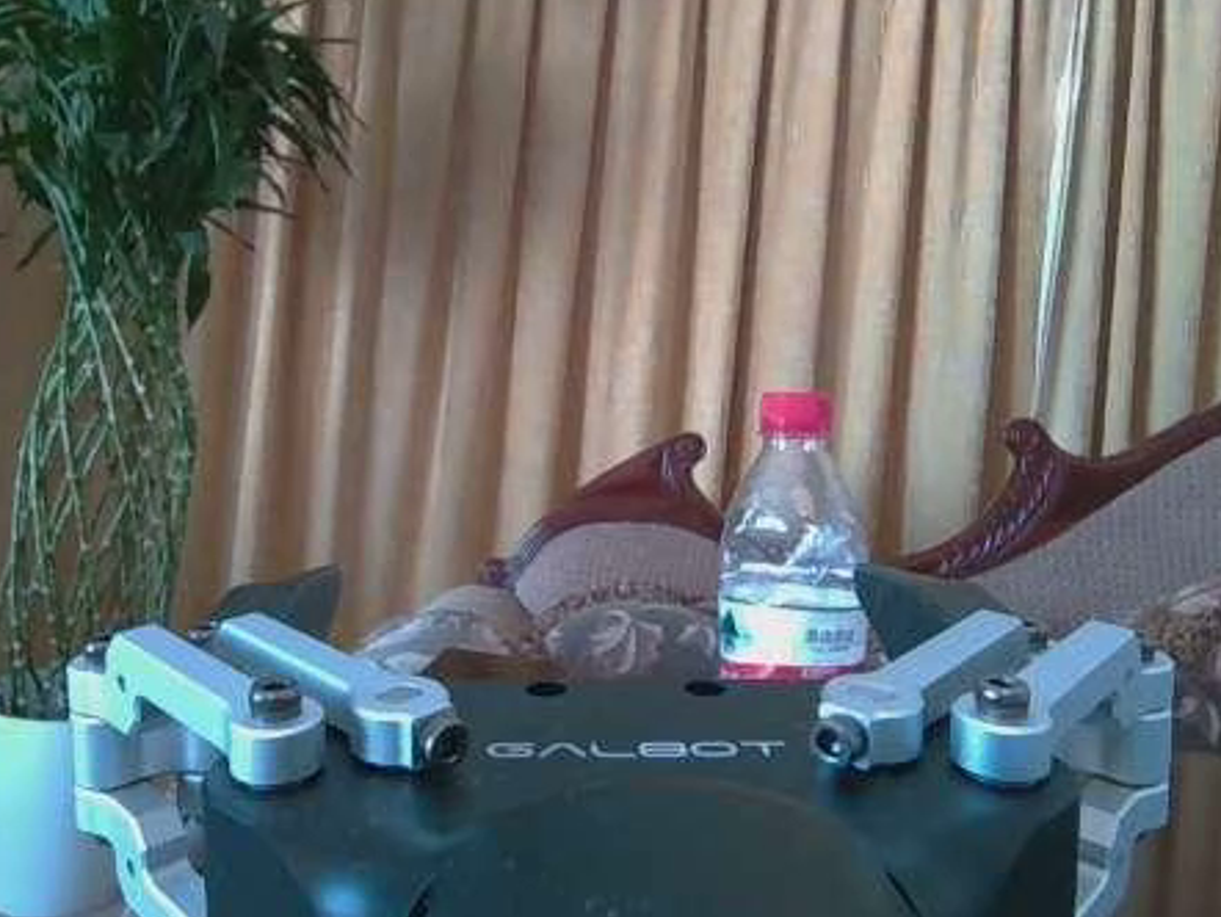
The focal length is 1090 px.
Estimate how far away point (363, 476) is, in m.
2.553
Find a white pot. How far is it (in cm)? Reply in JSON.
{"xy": [48, 871], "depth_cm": 181.3}
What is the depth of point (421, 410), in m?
2.557
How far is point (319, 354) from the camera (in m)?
2.576
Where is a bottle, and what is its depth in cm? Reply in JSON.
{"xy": [796, 542], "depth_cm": 46.3}
